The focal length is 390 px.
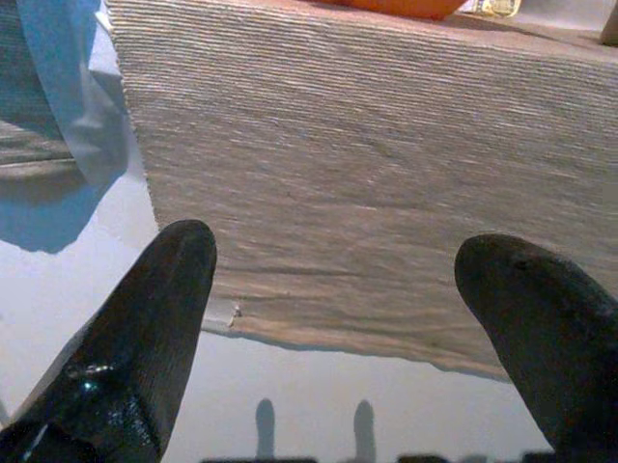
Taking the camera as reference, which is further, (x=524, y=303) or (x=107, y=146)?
(x=107, y=146)

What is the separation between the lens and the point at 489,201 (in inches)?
7.25

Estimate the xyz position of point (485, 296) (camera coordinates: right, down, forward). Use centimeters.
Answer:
(4.2, 1.7, 9.2)

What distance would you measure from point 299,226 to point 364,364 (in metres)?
0.137

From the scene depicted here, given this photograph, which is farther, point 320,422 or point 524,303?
point 320,422

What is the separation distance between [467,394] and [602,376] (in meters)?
0.264

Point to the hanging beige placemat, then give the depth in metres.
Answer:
(337, 146), 0.176 metres

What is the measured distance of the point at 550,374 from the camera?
0.072 meters

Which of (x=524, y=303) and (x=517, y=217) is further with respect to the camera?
(x=517, y=217)

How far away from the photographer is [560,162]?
16.8 centimetres

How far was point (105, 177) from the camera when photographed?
0.713 feet

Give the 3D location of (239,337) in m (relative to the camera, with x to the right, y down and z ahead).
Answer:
(-0.049, 0.082, 0.286)

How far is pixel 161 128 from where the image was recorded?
7.08 inches

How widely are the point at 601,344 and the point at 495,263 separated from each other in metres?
0.028

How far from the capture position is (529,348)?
0.255ft

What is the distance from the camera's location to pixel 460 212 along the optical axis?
7.50 inches

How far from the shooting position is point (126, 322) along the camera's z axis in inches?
2.43

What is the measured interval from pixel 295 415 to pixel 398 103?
0.931ft
